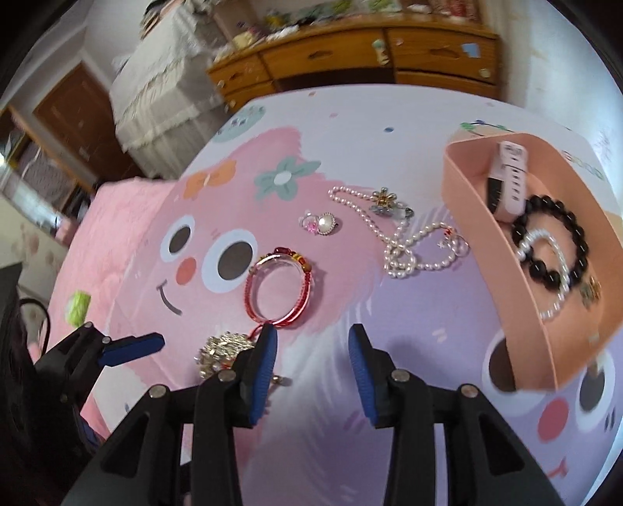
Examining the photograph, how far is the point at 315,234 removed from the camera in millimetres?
201

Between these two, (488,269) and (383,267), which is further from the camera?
(383,267)

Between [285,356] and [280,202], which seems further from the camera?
[280,202]

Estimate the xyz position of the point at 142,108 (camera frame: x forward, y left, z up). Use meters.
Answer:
(0.992, 1.120, 1.058)

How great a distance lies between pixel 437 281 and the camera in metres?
0.150

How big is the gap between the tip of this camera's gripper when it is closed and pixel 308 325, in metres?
0.040

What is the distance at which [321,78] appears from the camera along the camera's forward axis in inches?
26.61

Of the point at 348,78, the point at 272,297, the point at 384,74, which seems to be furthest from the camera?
the point at 348,78

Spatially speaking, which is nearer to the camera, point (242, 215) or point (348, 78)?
point (242, 215)

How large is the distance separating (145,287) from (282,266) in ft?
0.683

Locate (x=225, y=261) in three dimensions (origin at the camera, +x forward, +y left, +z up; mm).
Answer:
(223, 85, 7)

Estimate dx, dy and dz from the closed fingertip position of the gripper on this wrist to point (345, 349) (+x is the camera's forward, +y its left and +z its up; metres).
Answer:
(0.023, -0.021, -0.018)

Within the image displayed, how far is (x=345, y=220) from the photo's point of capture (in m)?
0.197

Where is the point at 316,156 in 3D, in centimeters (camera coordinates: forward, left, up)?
(24.6, -0.4, 12.5)

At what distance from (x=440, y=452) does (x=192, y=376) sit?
0.208 metres

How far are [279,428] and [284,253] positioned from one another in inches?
5.42

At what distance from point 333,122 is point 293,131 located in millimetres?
58

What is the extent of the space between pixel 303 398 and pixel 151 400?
0.112 meters

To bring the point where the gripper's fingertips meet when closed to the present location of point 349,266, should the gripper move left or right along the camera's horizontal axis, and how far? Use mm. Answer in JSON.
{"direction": "right", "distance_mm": 26}

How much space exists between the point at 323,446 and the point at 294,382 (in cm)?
5.1

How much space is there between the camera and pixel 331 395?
14.2cm

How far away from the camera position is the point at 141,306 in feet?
0.813

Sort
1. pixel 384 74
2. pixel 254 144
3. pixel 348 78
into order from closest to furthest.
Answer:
pixel 254 144 → pixel 384 74 → pixel 348 78

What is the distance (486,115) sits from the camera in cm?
19.9

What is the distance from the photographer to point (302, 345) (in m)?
0.164

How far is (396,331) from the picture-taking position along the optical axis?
14.6 centimetres

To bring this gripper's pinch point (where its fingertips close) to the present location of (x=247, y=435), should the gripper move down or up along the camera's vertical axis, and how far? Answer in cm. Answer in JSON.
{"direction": "down", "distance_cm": 9.1}
